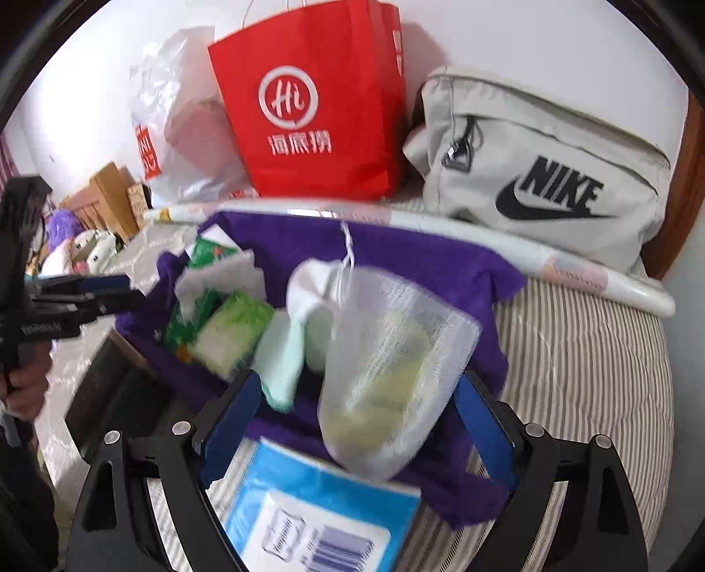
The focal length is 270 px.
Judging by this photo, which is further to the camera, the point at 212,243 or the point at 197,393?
the point at 212,243

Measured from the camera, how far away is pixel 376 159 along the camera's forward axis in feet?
0.956

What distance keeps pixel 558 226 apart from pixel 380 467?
0.264 meters

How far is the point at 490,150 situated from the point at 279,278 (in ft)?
0.829

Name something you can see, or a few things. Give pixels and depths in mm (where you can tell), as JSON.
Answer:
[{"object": "white mesh pouch", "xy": [387, 368]}, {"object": "purple towel", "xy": [397, 251], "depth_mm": 250}, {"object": "green tissue pack", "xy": [232, 331], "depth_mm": 207}, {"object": "blue box", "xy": [317, 519], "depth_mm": 96}, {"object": "red Haidilao bag", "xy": [317, 100], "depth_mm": 246}, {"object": "grey Nike pouch", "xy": [541, 177], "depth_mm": 197}]

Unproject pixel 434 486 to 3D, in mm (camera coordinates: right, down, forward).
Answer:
(38, 95, 109)

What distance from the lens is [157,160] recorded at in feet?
0.982

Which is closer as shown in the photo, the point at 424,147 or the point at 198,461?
the point at 198,461

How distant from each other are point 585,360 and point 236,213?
42.3 cm

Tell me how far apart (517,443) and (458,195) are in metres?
0.250

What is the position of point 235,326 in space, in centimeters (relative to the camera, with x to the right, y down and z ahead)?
(-10.3, 2.2, 21.1)

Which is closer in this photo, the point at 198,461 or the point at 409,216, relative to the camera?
the point at 198,461

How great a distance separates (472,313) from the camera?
0.193 m

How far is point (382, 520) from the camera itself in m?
0.094

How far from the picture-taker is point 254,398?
0.327 ft

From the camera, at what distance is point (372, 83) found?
216mm

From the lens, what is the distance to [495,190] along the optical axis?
22.9 centimetres

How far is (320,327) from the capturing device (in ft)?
0.518
